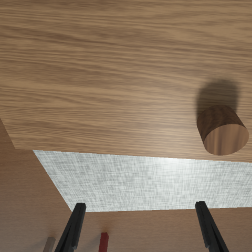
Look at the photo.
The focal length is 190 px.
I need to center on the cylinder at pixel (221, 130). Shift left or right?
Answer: right
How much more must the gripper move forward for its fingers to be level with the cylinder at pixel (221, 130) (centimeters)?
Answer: 8.5
